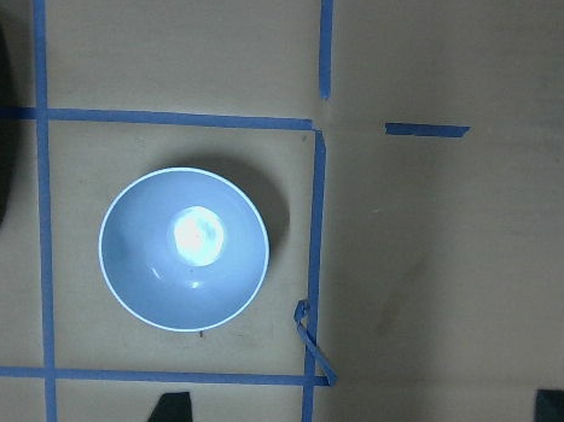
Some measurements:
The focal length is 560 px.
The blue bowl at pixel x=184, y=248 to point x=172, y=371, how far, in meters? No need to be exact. roughly 0.12 meters
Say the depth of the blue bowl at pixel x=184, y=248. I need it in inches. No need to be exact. roughly 20 inches
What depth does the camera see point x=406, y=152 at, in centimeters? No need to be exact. roughly 48 centimeters
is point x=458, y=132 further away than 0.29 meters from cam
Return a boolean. true
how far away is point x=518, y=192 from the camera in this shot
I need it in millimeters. roughly 480 millimeters
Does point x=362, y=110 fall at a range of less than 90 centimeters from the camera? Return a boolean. true
